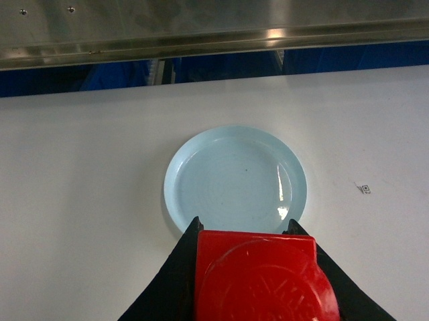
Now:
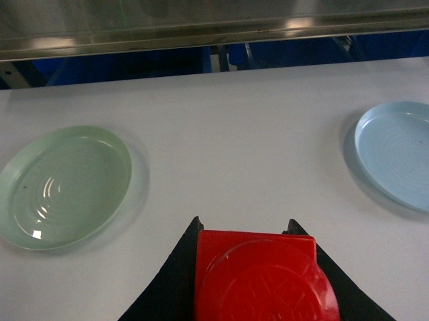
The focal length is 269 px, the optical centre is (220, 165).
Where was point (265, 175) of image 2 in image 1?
[73, 206]
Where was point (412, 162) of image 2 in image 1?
[229, 193]
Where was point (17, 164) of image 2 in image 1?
out of view
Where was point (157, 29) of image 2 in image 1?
out of view
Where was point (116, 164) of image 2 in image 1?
out of view
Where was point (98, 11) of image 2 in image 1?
out of view
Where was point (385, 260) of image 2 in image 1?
hidden
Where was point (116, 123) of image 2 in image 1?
out of view
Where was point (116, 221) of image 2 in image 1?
out of view
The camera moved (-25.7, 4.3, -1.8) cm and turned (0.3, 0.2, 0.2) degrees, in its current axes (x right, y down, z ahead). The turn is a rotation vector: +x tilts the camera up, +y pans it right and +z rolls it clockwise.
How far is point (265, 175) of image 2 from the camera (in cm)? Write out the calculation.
In image 1: (73, 206)
Lens distortion: small
Corrected for the turn = (73, 206) rotated by (-0.3, -0.2, -0.2) degrees = (72, 208)
Disparity in x = 72 - 265 = -193 px
Pixels from centre = 72 - 220 = -148 px
Depth = (focal length * move right - pixels from centre * move ahead) / disparity = (269 * (-25.7) - (-148) * (-1.8)) / (-193) = (-6913.3 - 266.4) / (-193) = -7179.7 / (-193) = 37.2 cm
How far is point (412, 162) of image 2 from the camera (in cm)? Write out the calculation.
In image 1: (229, 193)
Lens distortion: small
Corrected for the turn = (229, 193) rotated by (-0.3, -0.2, -0.2) degrees = (228, 194)
Disparity in x = 228 - 412 = -184 px
Pixels from centre = 228 - 220 = 8 px
Depth = (focal length * move right - pixels from centre * move ahead) / disparity = (269 * (-25.7) - 8 * (-1.8)) / (-184) = (-6913.3 - (-14.4)) / (-184) = -6898.9 / (-184) = 37.5 cm
